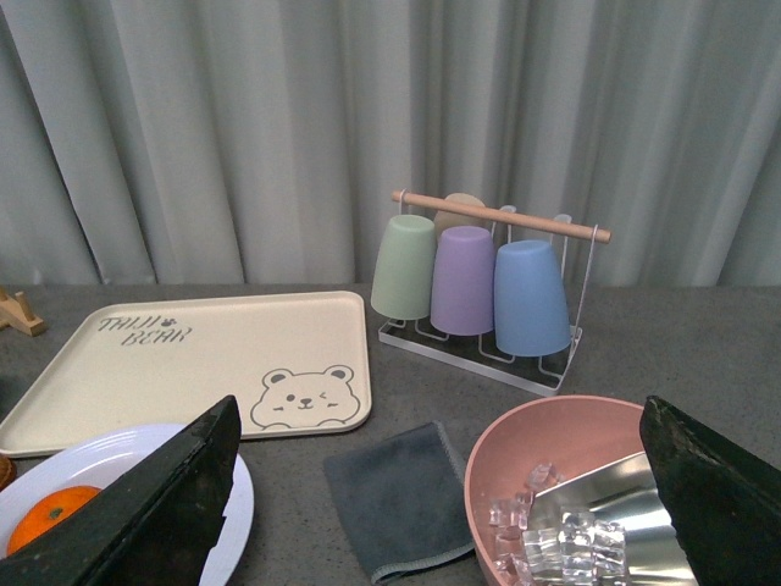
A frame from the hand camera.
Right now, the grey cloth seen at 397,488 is 358mm from the gripper tips.
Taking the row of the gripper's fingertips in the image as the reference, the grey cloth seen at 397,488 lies below it.
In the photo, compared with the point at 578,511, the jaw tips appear higher.
